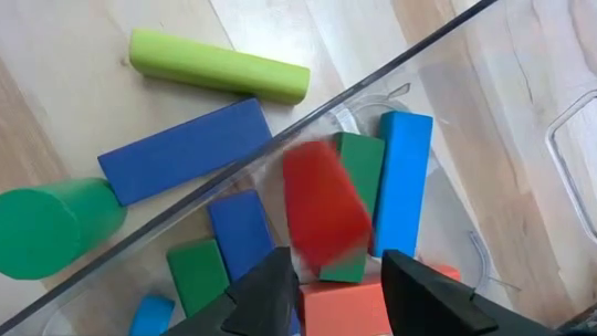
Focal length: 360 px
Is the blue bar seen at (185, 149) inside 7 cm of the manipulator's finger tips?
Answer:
no
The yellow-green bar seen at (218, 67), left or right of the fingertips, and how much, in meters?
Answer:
0.05 m left
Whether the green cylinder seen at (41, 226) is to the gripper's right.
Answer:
no
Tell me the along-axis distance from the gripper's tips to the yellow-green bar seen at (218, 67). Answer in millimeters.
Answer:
~68 mm
